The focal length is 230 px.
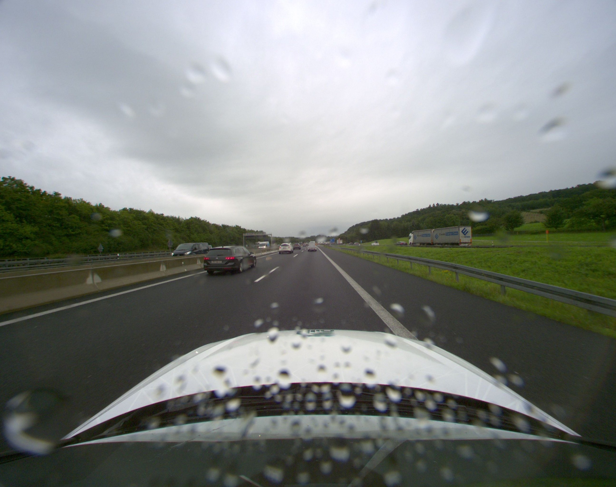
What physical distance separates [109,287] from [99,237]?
179ft

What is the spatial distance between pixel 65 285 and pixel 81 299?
2.40ft

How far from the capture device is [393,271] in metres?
11.9

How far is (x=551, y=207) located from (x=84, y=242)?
349ft

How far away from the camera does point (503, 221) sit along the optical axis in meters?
65.0

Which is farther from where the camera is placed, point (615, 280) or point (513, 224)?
point (513, 224)

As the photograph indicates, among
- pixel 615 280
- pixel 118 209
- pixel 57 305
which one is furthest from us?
pixel 118 209

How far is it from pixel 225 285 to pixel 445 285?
7.75 meters

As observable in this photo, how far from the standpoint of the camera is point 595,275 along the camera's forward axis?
24.4 feet

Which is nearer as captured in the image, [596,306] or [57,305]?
[596,306]

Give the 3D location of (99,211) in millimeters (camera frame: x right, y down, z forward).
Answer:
(-47762, -6870, 51835)

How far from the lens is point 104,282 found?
805cm

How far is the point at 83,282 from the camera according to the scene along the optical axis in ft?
24.0

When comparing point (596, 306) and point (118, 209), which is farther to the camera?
point (118, 209)

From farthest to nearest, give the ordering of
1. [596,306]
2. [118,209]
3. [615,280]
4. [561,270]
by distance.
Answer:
[118,209]
[561,270]
[615,280]
[596,306]

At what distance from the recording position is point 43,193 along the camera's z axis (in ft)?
155

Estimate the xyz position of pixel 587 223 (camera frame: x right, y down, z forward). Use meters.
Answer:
(64.99, -4.27, 54.45)

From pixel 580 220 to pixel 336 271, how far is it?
73883 mm

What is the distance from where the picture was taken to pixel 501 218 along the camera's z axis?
66.6 metres

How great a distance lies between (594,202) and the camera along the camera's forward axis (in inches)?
1955

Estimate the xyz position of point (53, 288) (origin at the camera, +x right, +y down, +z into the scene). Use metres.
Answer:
(-7.29, 1.30, 6.48)

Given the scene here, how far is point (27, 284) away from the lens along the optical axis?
233 inches

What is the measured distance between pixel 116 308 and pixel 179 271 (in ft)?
23.3
